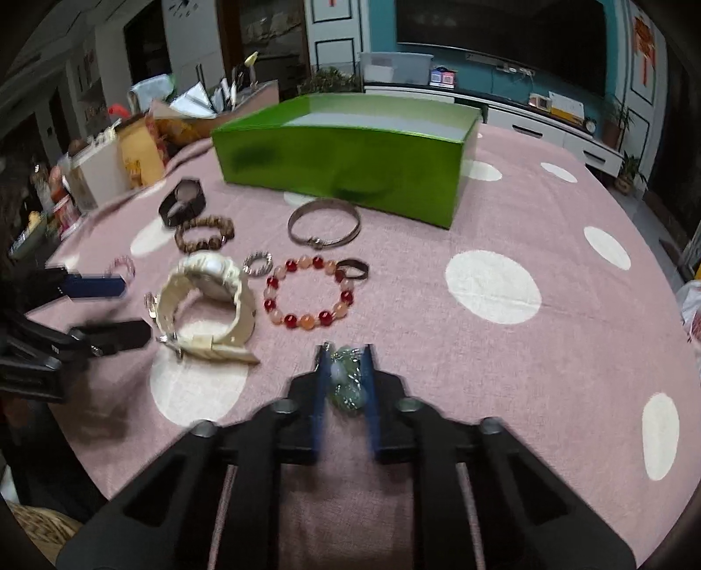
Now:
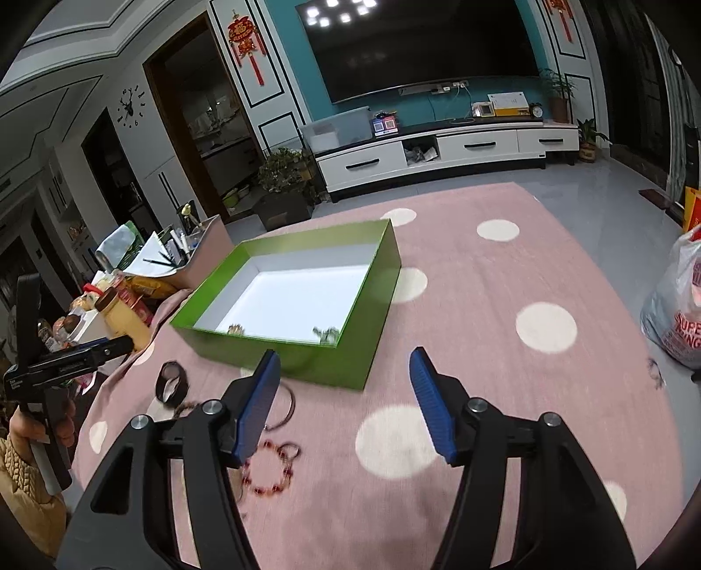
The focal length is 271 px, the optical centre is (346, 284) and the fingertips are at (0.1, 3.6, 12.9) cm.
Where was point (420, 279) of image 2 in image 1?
[494, 172]
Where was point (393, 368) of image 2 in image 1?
[480, 219]
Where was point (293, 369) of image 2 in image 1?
[359, 194]
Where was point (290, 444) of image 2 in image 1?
[355, 263]
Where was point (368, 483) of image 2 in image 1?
[465, 323]
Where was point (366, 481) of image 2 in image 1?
[463, 320]
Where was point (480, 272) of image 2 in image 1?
[549, 188]
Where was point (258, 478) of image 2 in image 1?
[292, 304]
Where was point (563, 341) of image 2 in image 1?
[622, 263]
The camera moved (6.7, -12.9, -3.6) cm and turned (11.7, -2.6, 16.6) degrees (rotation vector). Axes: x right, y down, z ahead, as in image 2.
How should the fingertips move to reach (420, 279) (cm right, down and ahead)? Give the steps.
Same point in image 1: (494, 172)
Lens distortion: too large to triangulate
Estimated depth ≈ 34.5 cm
Right of the camera ≈ 9.6 cm
Down from the camera ≈ -0.6 cm
From the fingertips = (right, down, depth) - fingertips = (9.6, -0.6, 34.5) - (0.1, 3.6, 12.9) = (9.5, -4.2, 21.6) cm
Between the fingers? no
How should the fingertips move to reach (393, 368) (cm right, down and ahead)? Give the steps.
Same point in image 1: (480, 219)
Lens distortion: too large to triangulate
Estimated depth ≈ 25.6 cm
Right of the camera ≈ 4.6 cm
Down from the camera ≈ 8.3 cm
From the fingertips = (right, down, depth) - fingertips = (4.6, 8.3, 25.6) - (0.1, 3.6, 12.9) = (4.5, 4.7, 12.7) cm
Between the fingers? no
